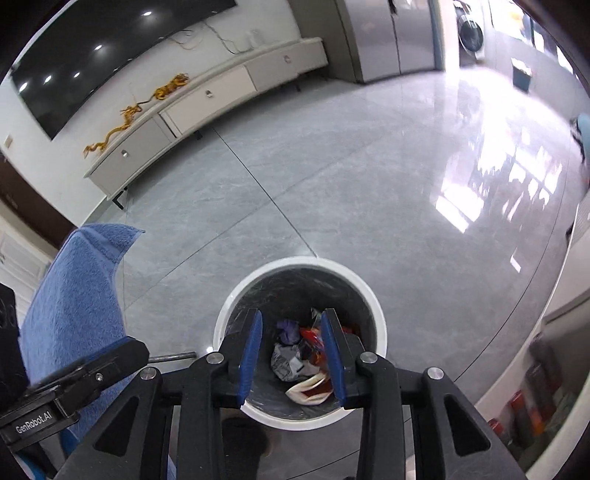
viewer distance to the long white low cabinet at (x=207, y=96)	104cm
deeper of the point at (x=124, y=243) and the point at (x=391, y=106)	the point at (x=391, y=106)
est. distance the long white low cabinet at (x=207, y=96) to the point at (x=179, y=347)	133cm
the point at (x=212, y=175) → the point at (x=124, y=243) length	78cm
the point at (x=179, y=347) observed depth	61cm
